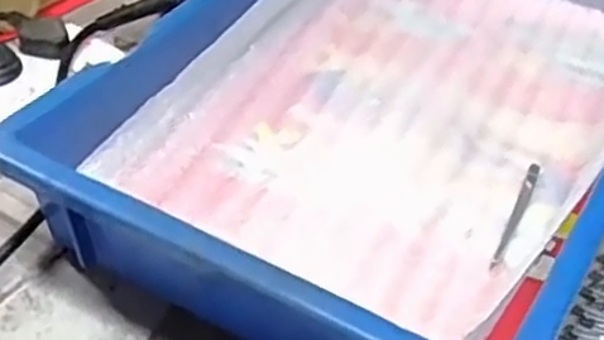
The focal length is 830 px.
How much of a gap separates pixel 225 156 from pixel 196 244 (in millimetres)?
144

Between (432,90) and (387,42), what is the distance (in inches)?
2.86

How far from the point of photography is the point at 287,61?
580mm

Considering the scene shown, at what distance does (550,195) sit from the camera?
1.589ft

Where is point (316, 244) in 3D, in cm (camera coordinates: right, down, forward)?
(0.8, 4.1, 45.4)

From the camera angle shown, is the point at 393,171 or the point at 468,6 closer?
the point at 393,171

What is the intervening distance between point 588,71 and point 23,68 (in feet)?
1.277

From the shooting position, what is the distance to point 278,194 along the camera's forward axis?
0.485 m

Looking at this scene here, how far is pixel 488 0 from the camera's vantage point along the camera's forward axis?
2.107 feet

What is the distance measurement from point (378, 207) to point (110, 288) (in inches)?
6.00

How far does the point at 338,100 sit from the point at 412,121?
0.187 ft

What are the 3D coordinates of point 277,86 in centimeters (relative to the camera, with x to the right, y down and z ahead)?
(-1.6, -5.7, 56.4)

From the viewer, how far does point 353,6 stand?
0.632 m

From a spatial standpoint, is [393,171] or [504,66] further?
[504,66]

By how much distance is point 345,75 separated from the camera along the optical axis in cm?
57.5

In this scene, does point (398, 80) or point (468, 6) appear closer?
point (398, 80)

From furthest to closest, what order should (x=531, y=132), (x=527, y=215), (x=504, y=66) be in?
1. (x=504, y=66)
2. (x=531, y=132)
3. (x=527, y=215)

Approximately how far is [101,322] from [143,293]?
25mm

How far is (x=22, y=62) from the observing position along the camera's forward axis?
0.548m

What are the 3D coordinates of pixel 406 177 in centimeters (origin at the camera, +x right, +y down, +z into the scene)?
(6.2, 0.4, 48.3)

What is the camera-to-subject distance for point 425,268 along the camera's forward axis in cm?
44.2

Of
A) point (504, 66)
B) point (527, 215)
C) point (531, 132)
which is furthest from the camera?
point (504, 66)

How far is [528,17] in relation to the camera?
2.076ft
